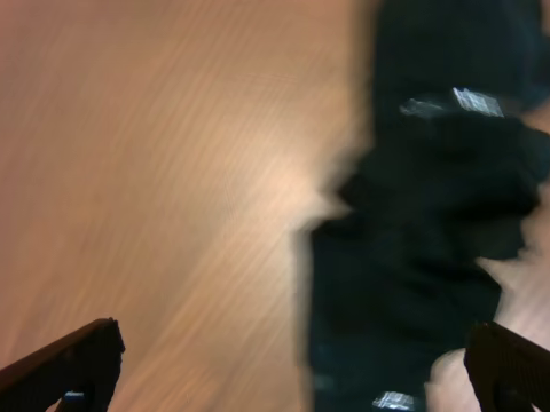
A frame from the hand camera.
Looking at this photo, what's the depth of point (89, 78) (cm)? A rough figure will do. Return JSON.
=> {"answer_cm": 34}
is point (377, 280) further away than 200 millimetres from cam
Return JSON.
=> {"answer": true}
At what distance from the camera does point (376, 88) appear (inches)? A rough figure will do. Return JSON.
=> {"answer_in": 11}
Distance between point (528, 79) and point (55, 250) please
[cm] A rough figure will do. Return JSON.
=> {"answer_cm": 42}
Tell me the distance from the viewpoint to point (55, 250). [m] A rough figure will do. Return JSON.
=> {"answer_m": 0.36}
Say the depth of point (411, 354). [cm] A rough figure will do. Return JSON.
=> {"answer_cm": 29}
